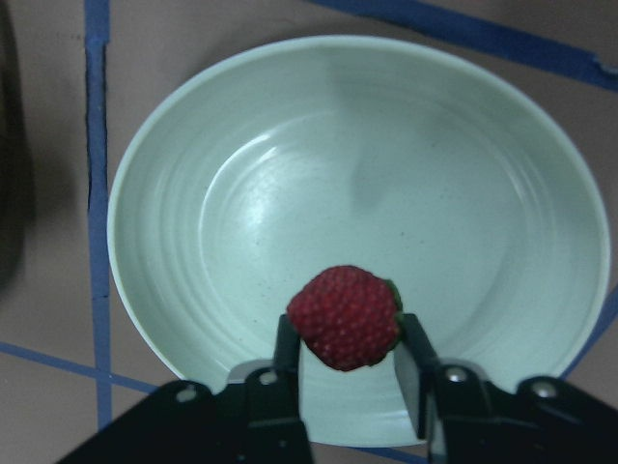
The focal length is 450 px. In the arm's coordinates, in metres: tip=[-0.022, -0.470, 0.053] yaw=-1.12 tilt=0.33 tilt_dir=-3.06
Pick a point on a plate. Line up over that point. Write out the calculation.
Plate: pixel (307, 155)
Going straight down, the gripper lands at: (358, 264)
Gap right in the picture ≈ -0.021 m
Gap up in the picture ≈ 0.051 m
Picture right, in the arm's axes = (cos(yaw), sin(yaw)) = (cos(-1.12), sin(-1.12)) = (0.436, -0.900)
Picture up, in the arm's axes = (-sin(yaw), cos(yaw)) = (0.900, 0.436)
Move = gap right × picture right + gap up × picture up = -0.021 × (0.436, -0.900) + 0.051 × (0.900, 0.436) = (0.037, 0.041) m
Goal = tip + move = (-0.022, -0.470) + (0.037, 0.041) = (0.015, -0.429) m
Length of the move = √(0.037² + 0.041²) = 0.055 m
Lined up before the move (within 0.02 m)? 0.055 ≥ 0.02, so no
